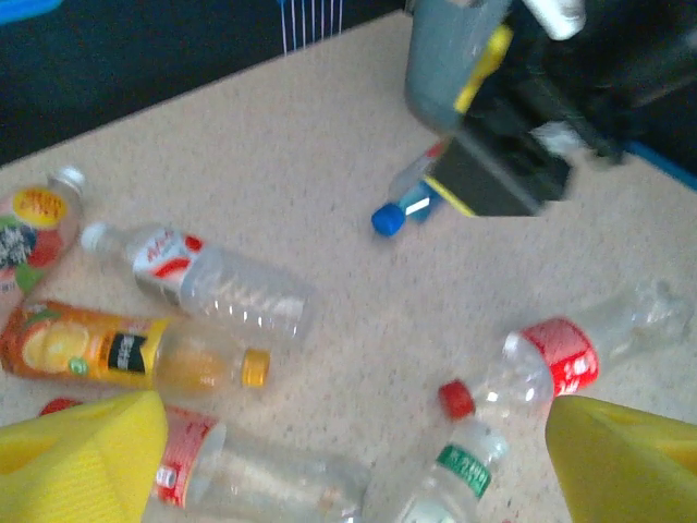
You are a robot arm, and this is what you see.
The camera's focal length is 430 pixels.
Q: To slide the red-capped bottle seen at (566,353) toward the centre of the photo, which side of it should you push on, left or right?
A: Right.
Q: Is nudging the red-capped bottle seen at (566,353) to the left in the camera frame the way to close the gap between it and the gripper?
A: Yes.
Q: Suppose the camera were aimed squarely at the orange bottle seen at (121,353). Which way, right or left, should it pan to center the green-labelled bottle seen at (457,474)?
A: Right.
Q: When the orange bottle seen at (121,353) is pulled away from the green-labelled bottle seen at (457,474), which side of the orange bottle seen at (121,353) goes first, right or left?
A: Left.
